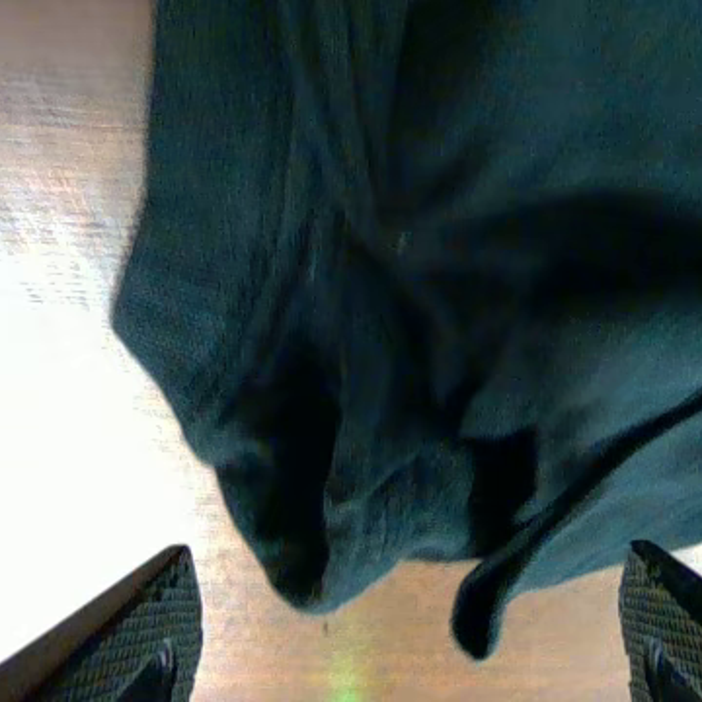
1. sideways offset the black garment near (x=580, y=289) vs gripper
Roughly 2.6 cm right.
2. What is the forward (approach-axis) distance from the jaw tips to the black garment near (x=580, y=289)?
Approx. 2.0 cm.
